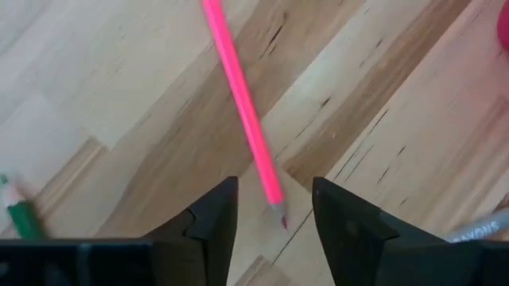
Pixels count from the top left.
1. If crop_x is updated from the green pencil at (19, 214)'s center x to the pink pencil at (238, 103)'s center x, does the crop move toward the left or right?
Right
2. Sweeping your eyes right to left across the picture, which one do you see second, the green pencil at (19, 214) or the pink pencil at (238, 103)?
The green pencil
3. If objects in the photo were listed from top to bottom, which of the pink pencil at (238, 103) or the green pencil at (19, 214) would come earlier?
The pink pencil
